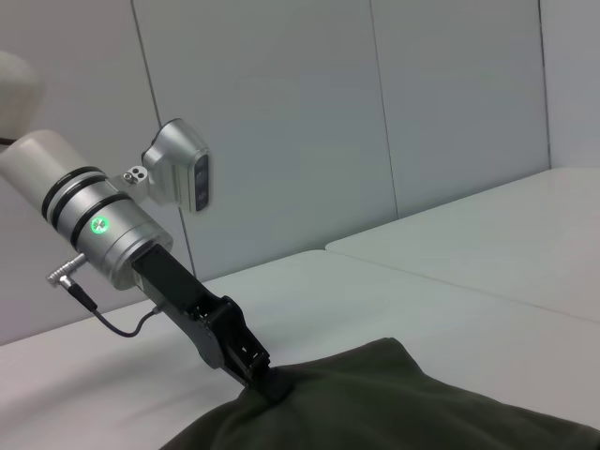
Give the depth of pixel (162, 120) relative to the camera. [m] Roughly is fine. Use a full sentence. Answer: Measured from the camera, pixel (162, 120) is 0.79 meters away.
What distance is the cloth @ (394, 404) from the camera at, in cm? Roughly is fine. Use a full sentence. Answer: The cloth @ (394, 404) lies at roughly 41 centimeters from the camera.
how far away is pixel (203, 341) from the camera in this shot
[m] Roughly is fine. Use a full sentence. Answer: Pixel (203, 341) lies at roughly 0.46 meters from the camera.
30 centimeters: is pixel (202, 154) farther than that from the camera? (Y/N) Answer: Y
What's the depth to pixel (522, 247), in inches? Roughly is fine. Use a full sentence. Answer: The range from the camera to pixel (522, 247) is 29 inches.
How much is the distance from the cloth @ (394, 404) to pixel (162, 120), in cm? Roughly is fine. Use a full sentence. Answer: The distance separating the cloth @ (394, 404) and pixel (162, 120) is roughly 54 centimeters.
